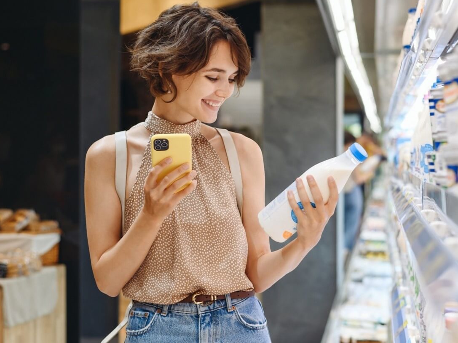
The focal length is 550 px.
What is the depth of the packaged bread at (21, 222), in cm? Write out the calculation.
Edges: (1, 231), (34, 210)
Actual span: about 23.7 cm
Span in the image = sqrt((34 - 1)^2 + (231 - 210)^2) = 39 px
Distance = focal length * actual span / span in the image = 550 * 23.7 / 39 = 334.2 cm
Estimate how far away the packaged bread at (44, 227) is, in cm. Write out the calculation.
Edges: (23, 231), (59, 229)
Actual span: about 22.3 cm
Span in the image = sqrt((59 - 23)^2 + (231 - 229)^2) = 36 px
Distance = focal length * actual span / span in the image = 550 * 22.3 / 36 = 340.7 cm
